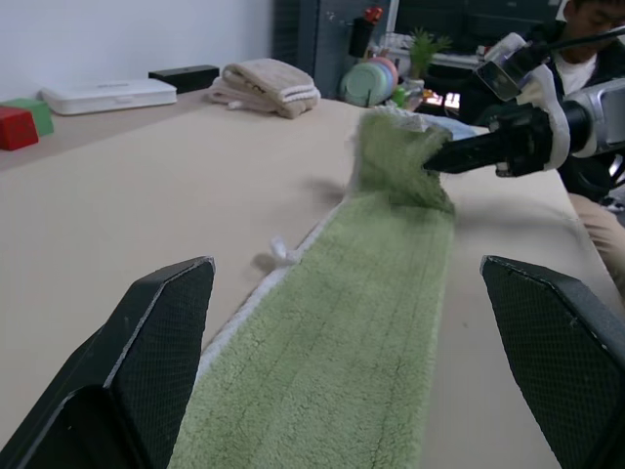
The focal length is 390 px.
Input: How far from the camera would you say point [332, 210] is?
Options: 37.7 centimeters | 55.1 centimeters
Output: 37.7 centimeters
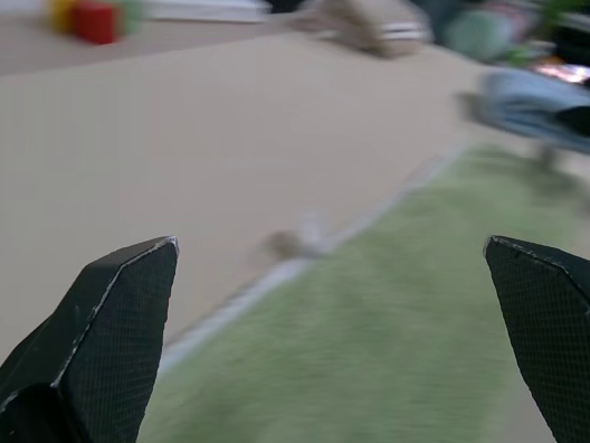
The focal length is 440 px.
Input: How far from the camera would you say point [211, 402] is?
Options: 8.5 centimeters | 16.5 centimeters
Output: 16.5 centimeters
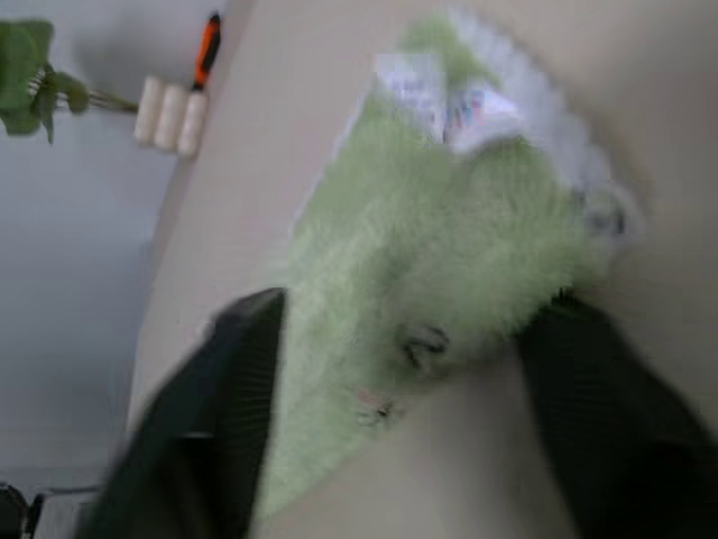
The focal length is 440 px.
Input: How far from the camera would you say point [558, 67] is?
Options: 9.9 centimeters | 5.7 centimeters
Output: 9.9 centimeters
